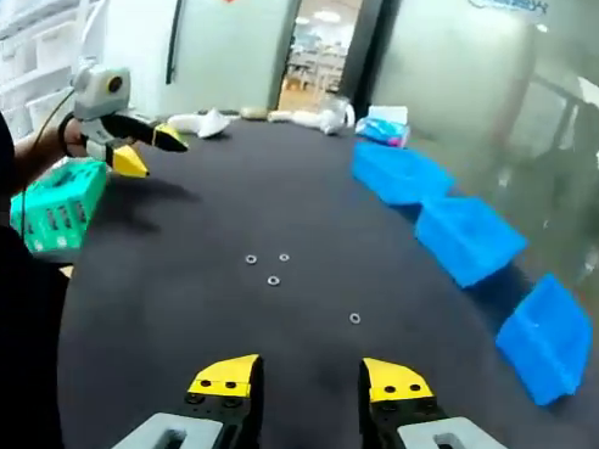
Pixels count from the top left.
- how far away is the dark table at pixel (155, 340) from the camera in this shot
Report lengths in centimetres. Answer in a sentence.
- From the lens, the dark table at pixel (155, 340) is about 15.5 cm away.
- please estimate depth for point (419, 192)
Report lengths in centimetres. Tell me briefly.
- The distance between the lens and point (419, 192) is 38.3 cm.
- Point (499, 231) — depth? Report lengths in centimetres. Answer in a sentence.
- The distance between the camera and point (499, 231) comes out to 31.8 cm.
- What's the distance from my viewpoint to point (392, 69)? Report lengths in centimetres. Tell me briefly.
- The camera is separated from point (392, 69) by 68.3 cm.
- What's the depth to point (474, 250)? Report lengths in centimetres. Tell me briefly.
- The scene depth at point (474, 250) is 24.0 cm.
- Tell me the distance from the viewpoint to point (325, 192). Report lengths in centimetres. Tell me briefly.
- The distance from the camera to point (325, 192) is 37.0 cm.
- how far point (119, 386) from point (499, 231)
Report lengths in centimetres. Tell me briefly.
- From point (119, 386) to point (499, 231) it is 49.4 cm.
